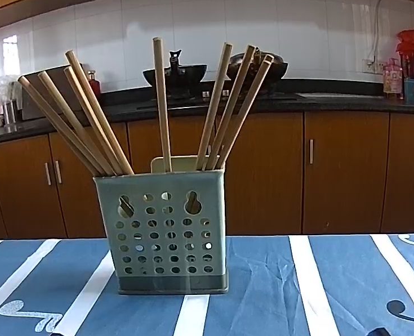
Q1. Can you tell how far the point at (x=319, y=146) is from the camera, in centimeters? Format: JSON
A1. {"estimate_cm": 150.3}

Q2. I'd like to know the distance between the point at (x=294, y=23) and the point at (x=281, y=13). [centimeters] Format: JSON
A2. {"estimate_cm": 9.5}

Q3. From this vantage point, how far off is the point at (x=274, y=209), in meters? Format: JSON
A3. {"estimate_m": 1.582}

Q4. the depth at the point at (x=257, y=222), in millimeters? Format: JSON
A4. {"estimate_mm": 1601}

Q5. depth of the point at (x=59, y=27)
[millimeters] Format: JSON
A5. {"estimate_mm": 1965}

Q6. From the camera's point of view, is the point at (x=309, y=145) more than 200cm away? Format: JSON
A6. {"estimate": false}

